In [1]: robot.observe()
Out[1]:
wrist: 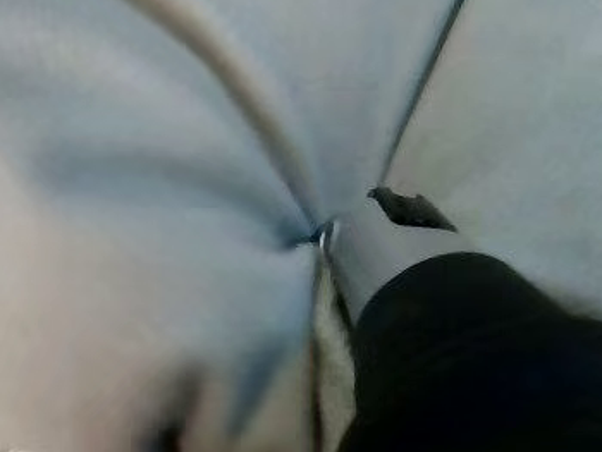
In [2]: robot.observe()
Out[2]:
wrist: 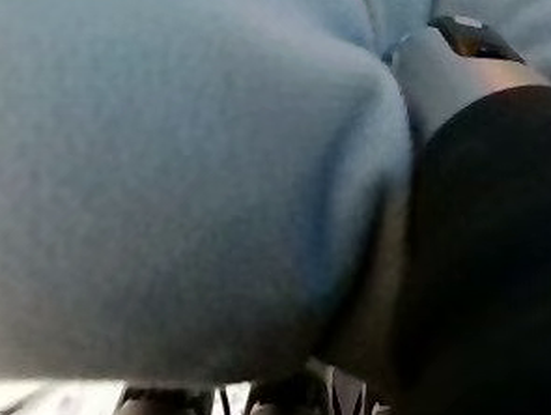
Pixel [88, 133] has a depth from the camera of 68 millimeters.
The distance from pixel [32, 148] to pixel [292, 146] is 29 millimeters.
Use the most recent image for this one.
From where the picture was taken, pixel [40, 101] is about 67 millimeters away.
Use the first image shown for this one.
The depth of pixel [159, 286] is 89 millimeters.
